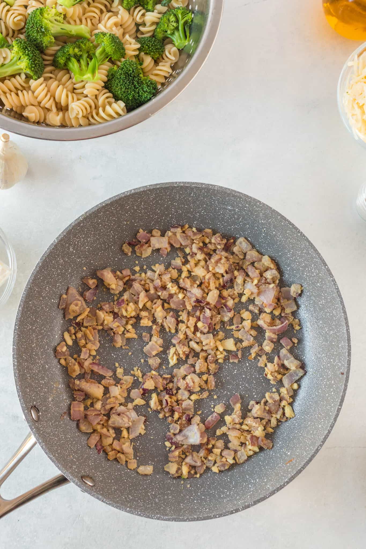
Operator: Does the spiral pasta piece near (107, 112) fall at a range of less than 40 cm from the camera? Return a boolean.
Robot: false
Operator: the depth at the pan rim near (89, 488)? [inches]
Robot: 21.7 in
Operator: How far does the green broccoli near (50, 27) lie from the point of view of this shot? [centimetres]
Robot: 54.9 cm
